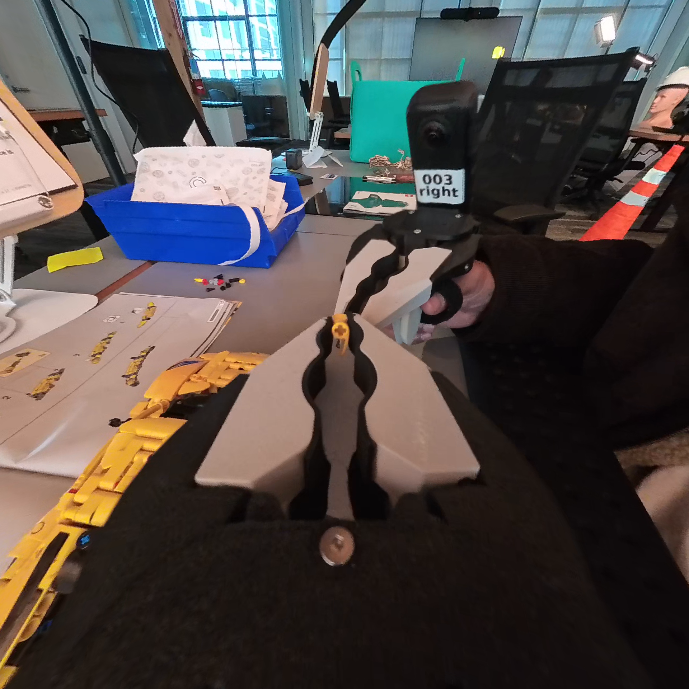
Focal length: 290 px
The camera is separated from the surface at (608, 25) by 408 centimetres.
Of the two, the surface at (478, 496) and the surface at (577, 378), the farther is the surface at (577, 378).
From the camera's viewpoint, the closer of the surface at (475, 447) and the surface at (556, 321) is the surface at (475, 447).
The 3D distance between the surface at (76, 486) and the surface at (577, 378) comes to 39 centimetres.
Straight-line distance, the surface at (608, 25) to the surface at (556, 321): 686 centimetres.
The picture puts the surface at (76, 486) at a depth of 16 centimetres.
